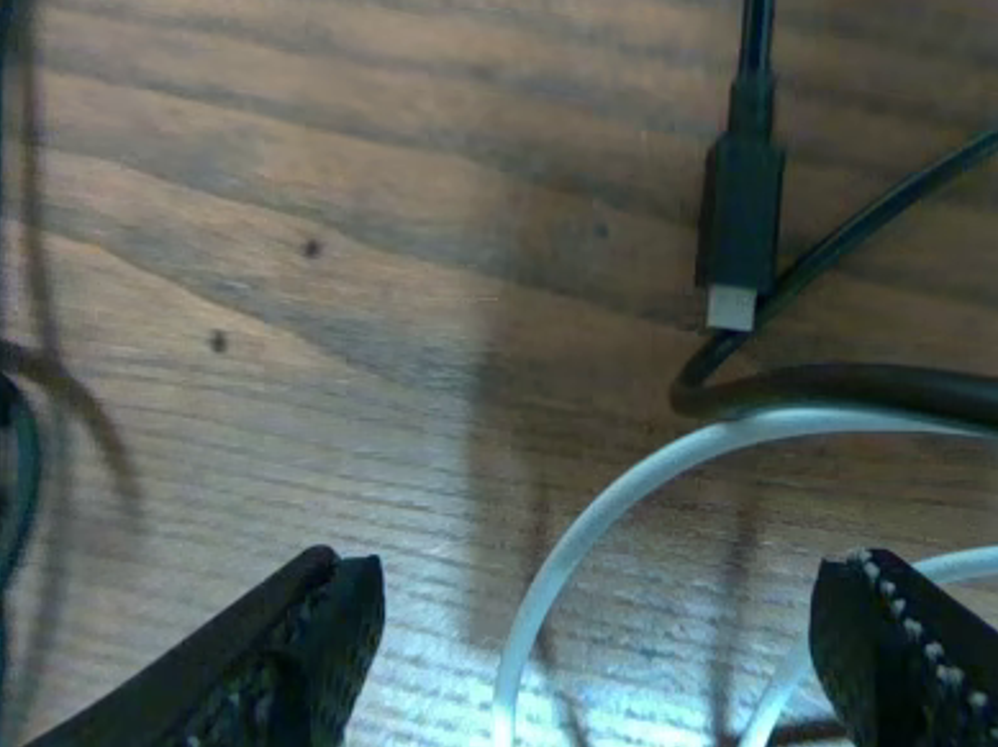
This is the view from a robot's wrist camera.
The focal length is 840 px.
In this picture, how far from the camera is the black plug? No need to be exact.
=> The camera is 5 inches from the black plug.
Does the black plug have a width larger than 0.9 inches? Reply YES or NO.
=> NO
